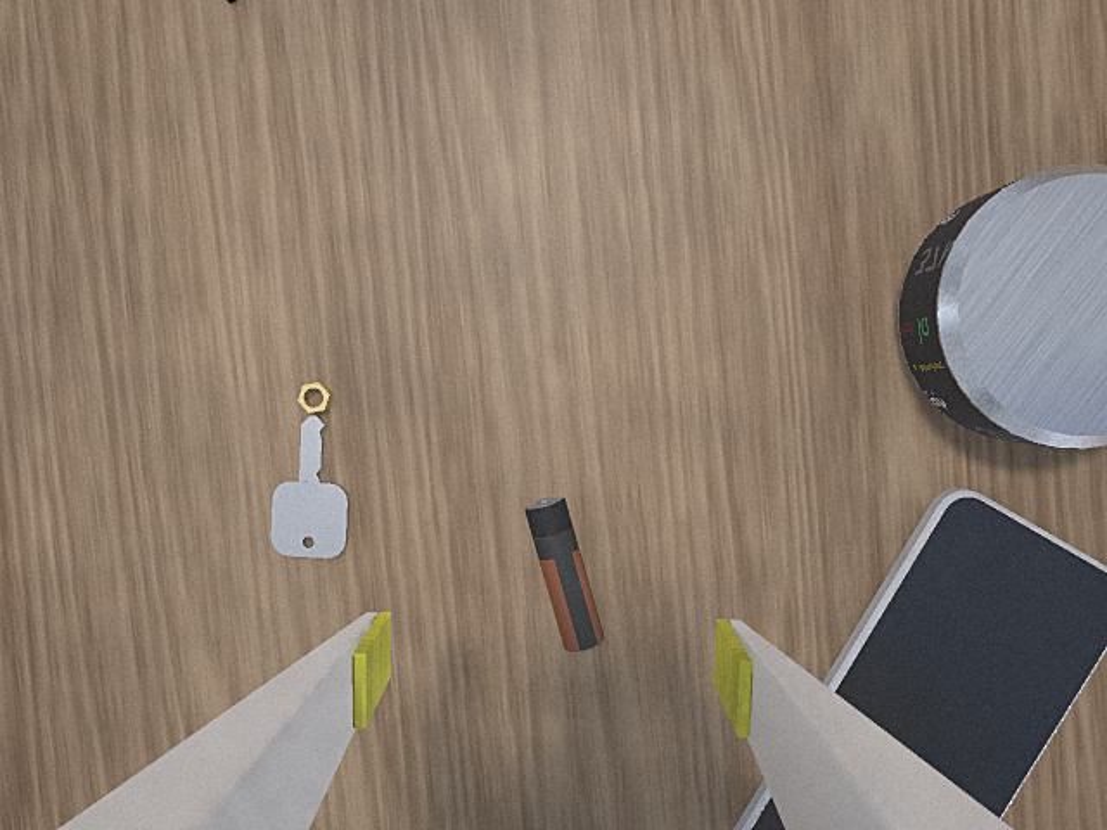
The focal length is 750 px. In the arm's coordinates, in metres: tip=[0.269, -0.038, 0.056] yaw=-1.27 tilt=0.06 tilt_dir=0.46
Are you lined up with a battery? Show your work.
Battery: at (564, 574)
Where the gripper would land: (557, 547)
Gap right in the image ≈ 0.003 m
Gap up in the image ≈ -0.009 m
Image right, in the arm's axes = (cos(yaw), sin(yaw)) = (cos(-1.27), sin(-1.27)) = (0.296, -0.955)
Image up, in the arm's axes = (-sin(yaw), cos(yaw)) = (0.955, 0.296)
Move = gap right * image right + gap up * image up = 0.003 * (0.296, -0.955) + (-0.009) * (0.955, 0.296) = (-0.008, -0.006) m
Goal = tip + move = (0.269, -0.038) + (-0.008, -0.006) = (0.261, -0.044) m
Distance to move = sqrt((-0.008)^2 + (-0.006)^2) = 0.010 m
Lined up (within 0.02 m)? 0.010 < 0.02, so yes
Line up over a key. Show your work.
Key: at (310, 504)
Where the gripper would land: (557, 547)
Gap right in the image ≈ -0.085 m
Gap up in the image ≈ 0.011 m
Image right, in the arm's axes = (cos(yaw), sin(yaw)) = (cos(-1.27), sin(-1.27)) = (0.296, -0.955)
Image up, in the arm's axes = (-sin(yaw), cos(yaw)) = (0.955, 0.296)
Move = gap right * image right + gap up * image up = -0.085 * (0.296, -0.955) + 0.011 * (0.955, 0.296) = (-0.015, 0.084) m
Goal = tip + move = (0.269, -0.038) + (-0.015, 0.084) = (0.254, 0.046) m
Distance to move = sqrt((-0.015)^2 + 0.084^2) = 0.085 m
Already lined up (within 0.02 m)? 0.085 >= 0.02, so no
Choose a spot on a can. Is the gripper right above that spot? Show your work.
Can: at (1016, 310)
Where the gripper would land: (557, 547)
Gap right in the image ≈ 0.134 m
Gap up in the image ≈ 0.079 m
Image right, in the arm's axes = (cos(yaw), sin(yaw)) = (cos(-1.27), sin(-1.27)) = (0.296, -0.955)
Image up, in the arm's axes = (-sin(yaw), cos(yaw)) = (0.955, 0.296)
Move = gap right * image right + gap up * image up = 0.134 * (0.296, -0.955) + 0.079 * (0.955, 0.296) = (0.115, -0.105) m
Goal = tip + move = (0.269, -0.038) + (0.115, -0.105) = (0.384, -0.143) m
Distance to move = sqrt(0.115^2 + (-0.105)^2) = 0.156 m
Lined up (within 0.02 m)? 0.156 >= 0.02, so no
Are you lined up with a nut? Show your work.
Nut: at (307, 396)
Where the gripper would land: (557, 547)
Gap right in the image ≈ -0.087 m
Gap up in the image ≈ 0.047 m
Image right, in the arm's axes = (cos(yaw), sin(yaw)) = (cos(-1.27), sin(-1.27)) = (0.296, -0.955)
Image up, in the arm's axes = (-sin(yaw), cos(yaw)) = (0.955, 0.296)
Move = gap right * image right + gap up * image up = -0.087 * (0.296, -0.955) + 0.047 * (0.955, 0.296) = (0.019, 0.097) m
Goal = tip + move = (0.269, -0.038) + (0.019, 0.097) = (0.288, 0.059) m
Distance to move = sqrt(0.019^2 + 0.097^2) = 0.099 m
Lined up (within 0.02 m)? 0.099 >= 0.02, so no
